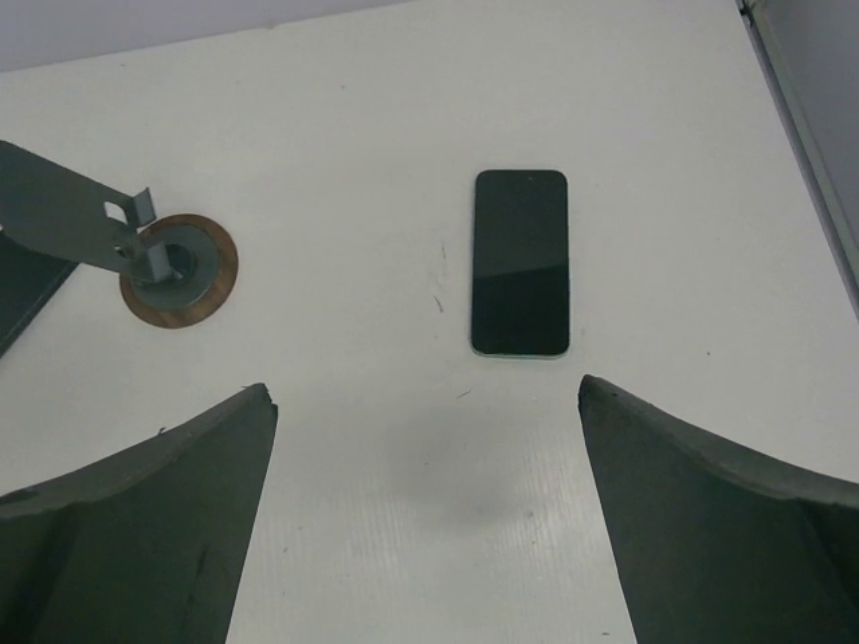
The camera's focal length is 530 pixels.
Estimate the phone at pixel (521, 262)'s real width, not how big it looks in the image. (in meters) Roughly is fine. Close to 0.07m.
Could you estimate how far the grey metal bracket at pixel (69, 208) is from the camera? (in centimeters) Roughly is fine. About 30cm from the camera.
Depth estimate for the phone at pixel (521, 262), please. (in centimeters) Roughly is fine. 39cm, roughly.
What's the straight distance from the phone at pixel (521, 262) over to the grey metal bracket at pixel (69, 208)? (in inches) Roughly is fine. The distance is about 11in.
